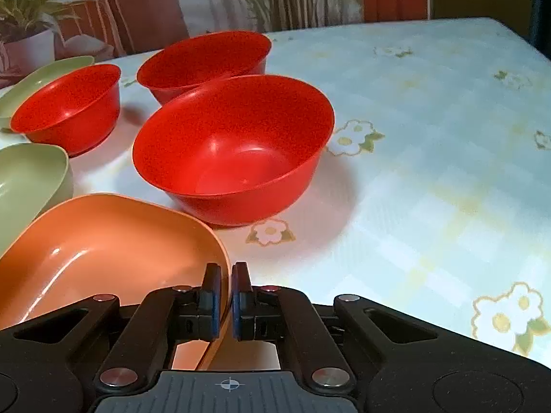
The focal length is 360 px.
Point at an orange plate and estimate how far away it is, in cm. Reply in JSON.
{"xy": [93, 245], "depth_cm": 19.8}
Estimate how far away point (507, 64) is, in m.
0.290
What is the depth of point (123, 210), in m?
0.188
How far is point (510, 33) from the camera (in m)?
0.352
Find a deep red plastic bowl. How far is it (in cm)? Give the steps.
Location: (187, 64)
Endpoints: (138, 82), (271, 42)
Size in the image = √((271 − 138)² + (82 − 42)²) = 139 px
Real size ≈ 11.9 cm
Depth = focal length × real size ÷ size in the image = 360 × 11.9 ÷ 139 = 30.8 cm
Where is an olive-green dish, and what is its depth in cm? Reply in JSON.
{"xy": [24, 179], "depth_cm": 29.6}
